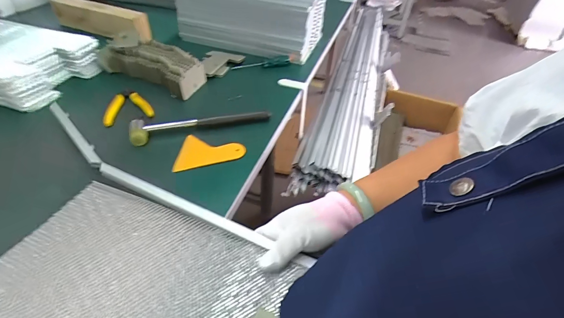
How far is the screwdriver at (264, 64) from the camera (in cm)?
69.8
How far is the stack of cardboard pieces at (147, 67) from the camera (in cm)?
62.2
